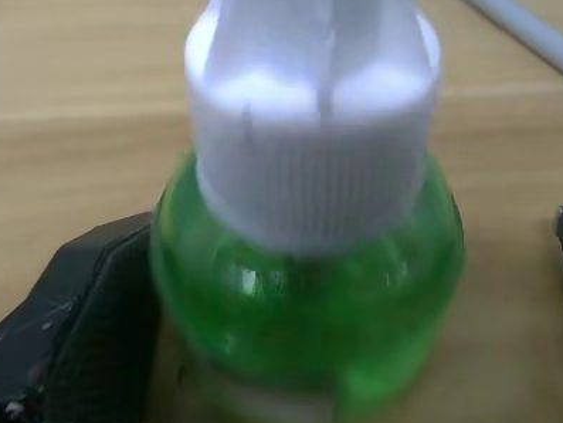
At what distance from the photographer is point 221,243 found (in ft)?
0.224

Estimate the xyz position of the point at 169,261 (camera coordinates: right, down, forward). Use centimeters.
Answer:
(-1.5, 0.6, 7.5)

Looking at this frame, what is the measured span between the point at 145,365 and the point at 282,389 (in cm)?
2.1

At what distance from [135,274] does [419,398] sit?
45 millimetres

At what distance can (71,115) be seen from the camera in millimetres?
139

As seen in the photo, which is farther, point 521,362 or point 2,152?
point 2,152

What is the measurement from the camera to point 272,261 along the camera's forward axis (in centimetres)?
6.6

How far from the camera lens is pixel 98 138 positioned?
0.133 meters

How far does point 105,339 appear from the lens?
0.232ft

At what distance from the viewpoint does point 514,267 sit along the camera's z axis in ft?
0.332

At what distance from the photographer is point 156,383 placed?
0.088m

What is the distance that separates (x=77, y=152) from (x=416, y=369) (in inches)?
3.51

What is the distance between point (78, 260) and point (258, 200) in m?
0.028

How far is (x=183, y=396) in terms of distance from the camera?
87 millimetres

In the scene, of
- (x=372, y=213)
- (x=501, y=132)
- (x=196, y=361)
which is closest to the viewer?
(x=372, y=213)

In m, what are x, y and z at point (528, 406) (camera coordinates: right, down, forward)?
(0.038, 0.030, 0.085)

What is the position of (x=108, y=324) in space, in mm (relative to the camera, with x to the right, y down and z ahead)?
(-21, 14, 71)

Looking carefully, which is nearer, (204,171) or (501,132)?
(204,171)

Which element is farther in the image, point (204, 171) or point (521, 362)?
point (521, 362)

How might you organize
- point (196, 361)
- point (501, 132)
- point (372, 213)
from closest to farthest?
point (372, 213) < point (196, 361) < point (501, 132)

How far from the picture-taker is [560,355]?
9.0 cm

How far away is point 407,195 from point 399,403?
0.121 ft

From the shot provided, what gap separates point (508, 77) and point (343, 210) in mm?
105
